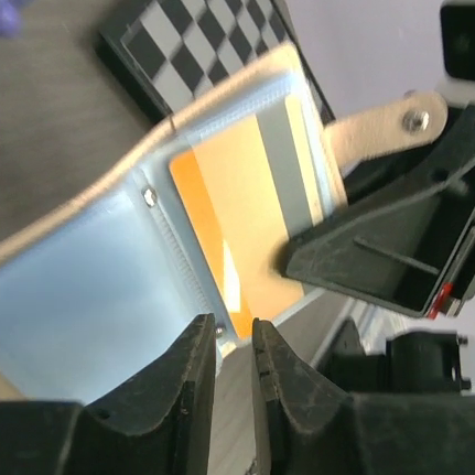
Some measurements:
Along where the gripper points, the separation between its tips and the card at (244,175) is 5.0 cm.
